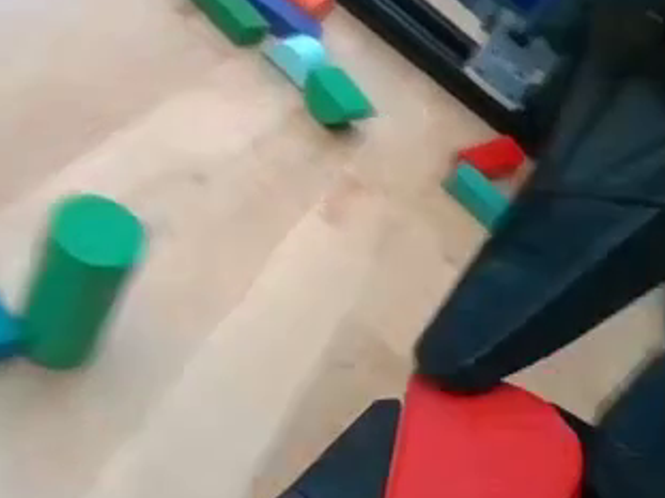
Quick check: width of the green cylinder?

about 2.5cm

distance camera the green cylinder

about 21.8cm

